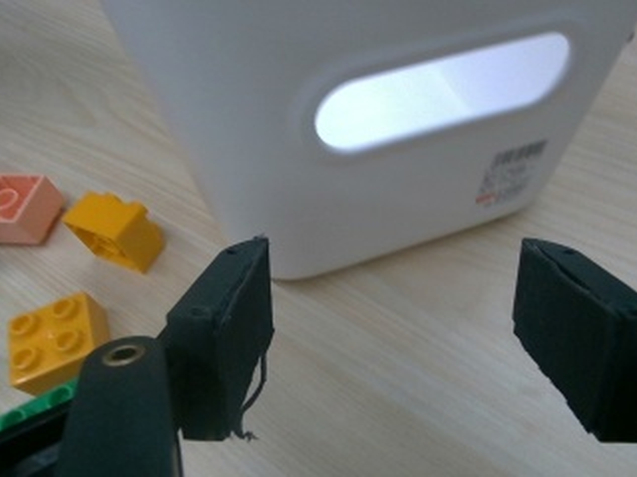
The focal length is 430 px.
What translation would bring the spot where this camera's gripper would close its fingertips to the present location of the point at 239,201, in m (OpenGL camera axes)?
(-0.046, 0.019, -0.043)

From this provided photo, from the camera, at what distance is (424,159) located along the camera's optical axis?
0.155 meters

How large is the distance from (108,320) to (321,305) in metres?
0.099

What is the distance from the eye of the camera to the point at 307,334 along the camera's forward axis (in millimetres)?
194

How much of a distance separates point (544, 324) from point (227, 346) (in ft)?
0.202

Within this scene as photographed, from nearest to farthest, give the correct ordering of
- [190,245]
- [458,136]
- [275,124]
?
[275,124] → [458,136] → [190,245]

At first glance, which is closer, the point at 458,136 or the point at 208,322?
the point at 208,322

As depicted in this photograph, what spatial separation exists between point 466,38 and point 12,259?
24.0cm

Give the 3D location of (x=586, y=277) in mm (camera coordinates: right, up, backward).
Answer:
(49, -7, -75)

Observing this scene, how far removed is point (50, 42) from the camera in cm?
36.2

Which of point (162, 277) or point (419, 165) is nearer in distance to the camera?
point (419, 165)

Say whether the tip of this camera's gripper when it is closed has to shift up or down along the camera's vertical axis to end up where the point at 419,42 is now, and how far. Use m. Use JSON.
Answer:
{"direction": "up", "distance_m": 0.060}

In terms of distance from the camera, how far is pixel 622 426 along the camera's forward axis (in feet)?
0.223

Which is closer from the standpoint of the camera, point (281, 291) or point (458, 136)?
point (458, 136)

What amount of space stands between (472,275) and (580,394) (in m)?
0.134

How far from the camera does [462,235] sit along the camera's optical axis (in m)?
0.216

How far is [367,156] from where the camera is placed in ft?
0.476

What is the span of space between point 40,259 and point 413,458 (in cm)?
20.6

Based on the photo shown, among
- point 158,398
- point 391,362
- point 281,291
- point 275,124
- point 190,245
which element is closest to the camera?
point 158,398

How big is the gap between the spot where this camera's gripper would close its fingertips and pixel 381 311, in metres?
0.091

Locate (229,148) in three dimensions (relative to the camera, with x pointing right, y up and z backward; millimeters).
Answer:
(-26, 27, -132)

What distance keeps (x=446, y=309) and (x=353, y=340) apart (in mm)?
45

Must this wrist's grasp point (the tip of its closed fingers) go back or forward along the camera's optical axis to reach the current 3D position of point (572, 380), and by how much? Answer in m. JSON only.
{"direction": "back", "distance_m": 0.036}

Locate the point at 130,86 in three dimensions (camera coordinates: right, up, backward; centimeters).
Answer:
(-13.2, 10.8, -31.7)

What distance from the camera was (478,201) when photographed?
0.188 metres

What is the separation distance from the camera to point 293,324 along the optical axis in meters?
0.198

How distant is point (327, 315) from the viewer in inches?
7.84
